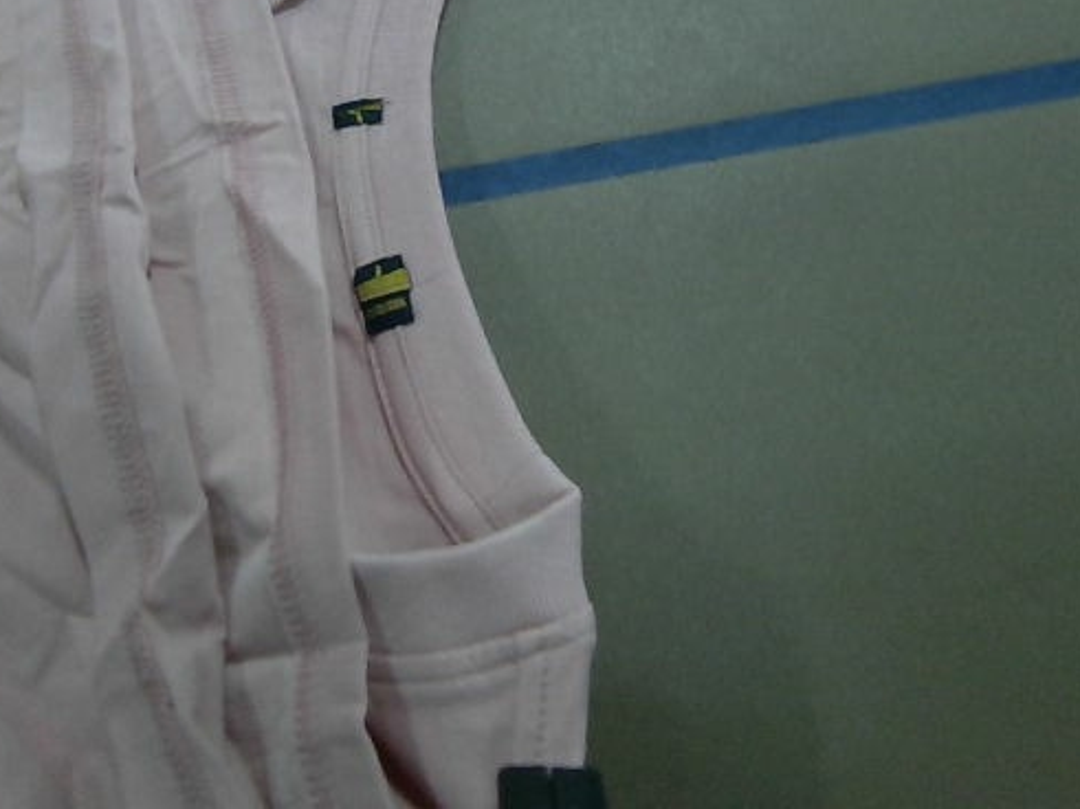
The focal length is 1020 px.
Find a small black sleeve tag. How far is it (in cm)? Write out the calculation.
Location: (383, 280)
Edge pixels: (376, 262), (394, 326)
Size in the image = √((394 - 376)² + (326 - 262)²) = 66 px
Actual size ≈ 1.5 cm
Depth = focal length × actual size / size in the image = 1020 × 1.5 / 66 = 23.2 cm
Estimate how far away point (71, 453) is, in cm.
20.4
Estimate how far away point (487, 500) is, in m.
0.20
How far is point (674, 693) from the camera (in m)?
0.20
